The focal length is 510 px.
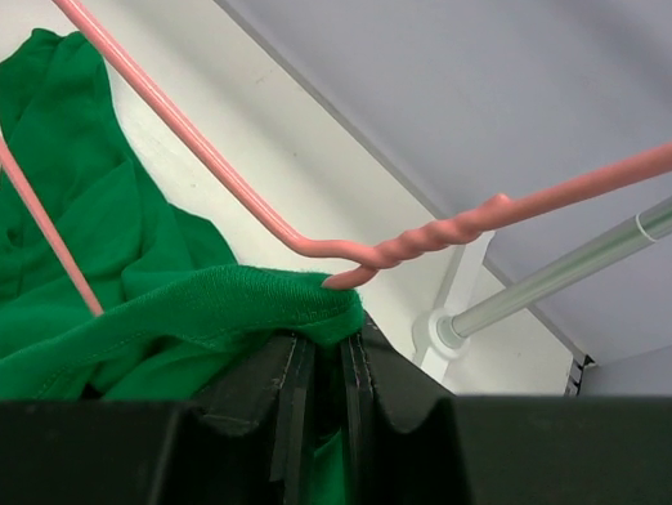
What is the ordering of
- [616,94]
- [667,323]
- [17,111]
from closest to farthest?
[17,111]
[616,94]
[667,323]

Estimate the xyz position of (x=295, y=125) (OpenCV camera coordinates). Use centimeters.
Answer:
(-4.7, -14.7, 58.6)

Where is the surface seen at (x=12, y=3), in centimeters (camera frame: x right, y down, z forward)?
(-30.3, -23.4, 46.3)

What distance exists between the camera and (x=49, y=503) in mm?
29

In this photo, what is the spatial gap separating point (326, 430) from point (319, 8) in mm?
570

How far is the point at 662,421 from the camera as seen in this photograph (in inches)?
1.27

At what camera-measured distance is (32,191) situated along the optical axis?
37.2 centimetres

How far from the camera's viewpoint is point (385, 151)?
0.656 meters

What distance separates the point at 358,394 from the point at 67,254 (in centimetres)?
33.2

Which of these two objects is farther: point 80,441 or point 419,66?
point 419,66

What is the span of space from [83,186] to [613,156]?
1.658 ft

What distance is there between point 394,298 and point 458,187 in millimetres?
182

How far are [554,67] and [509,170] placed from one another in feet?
0.418

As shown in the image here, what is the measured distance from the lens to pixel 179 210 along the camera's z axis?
1.425 feet

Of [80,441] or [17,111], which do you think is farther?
[17,111]

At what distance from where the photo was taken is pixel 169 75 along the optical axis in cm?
52.3

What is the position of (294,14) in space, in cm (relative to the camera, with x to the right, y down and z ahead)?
(-5.0, -28.5, 60.3)

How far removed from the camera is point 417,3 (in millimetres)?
526

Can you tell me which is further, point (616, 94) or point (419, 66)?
point (419, 66)

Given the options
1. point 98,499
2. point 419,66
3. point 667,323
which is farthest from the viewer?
point 667,323

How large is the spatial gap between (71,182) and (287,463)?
37.9cm

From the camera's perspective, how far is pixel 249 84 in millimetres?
576

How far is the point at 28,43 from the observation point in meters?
0.434
